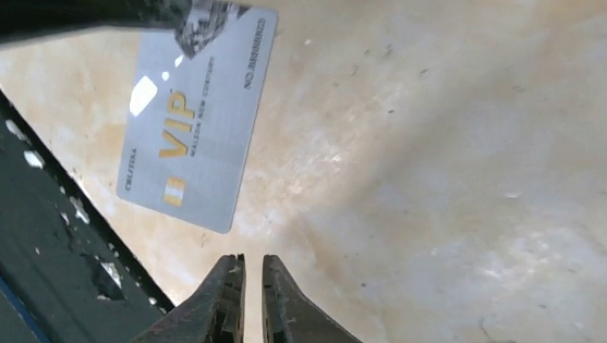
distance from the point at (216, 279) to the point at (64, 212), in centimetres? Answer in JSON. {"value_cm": 12.1}
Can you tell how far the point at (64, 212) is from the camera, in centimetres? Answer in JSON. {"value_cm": 20.1}
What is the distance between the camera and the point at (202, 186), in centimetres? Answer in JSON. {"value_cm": 18.4}
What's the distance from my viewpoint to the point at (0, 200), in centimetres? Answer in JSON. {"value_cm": 20.9}
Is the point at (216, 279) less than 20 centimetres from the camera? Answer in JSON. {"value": true}
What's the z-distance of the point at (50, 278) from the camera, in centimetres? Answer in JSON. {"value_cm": 20.6}
